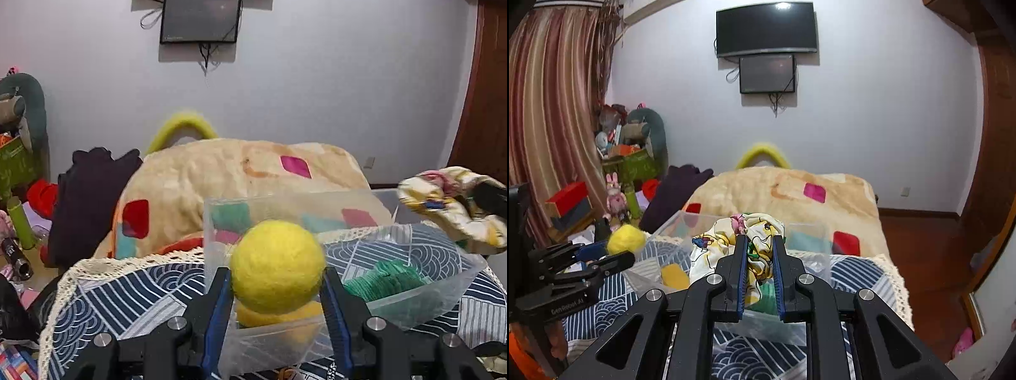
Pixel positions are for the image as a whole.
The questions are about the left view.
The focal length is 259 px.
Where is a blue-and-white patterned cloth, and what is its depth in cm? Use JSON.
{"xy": [109, 308], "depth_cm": 20.9}
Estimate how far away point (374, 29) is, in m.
1.274
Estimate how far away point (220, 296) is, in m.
0.093
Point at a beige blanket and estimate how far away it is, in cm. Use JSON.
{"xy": [235, 174], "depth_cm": 63.3}
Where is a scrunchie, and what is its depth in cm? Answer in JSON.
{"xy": [450, 207], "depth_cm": 14.0}
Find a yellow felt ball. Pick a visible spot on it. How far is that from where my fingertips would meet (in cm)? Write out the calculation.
Where the fingertips would meet: at (277, 276), depth ~ 13.1 cm
Yellow felt ball: at (277, 266), depth ~ 10.5 cm
Ahead = object depth - fingertip depth = 10.5 - 13.1 = -2.6 cm
Right of the fingertips ~ 0.0 cm
Down from the fingertips ~ -1.1 cm
Distance = sqrt(ahead**2 + right**2 + down**2) = sqrt((-2.6)**2 + 0.0**2 + (-1.1)**2) = 2.8 cm
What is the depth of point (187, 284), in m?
0.256
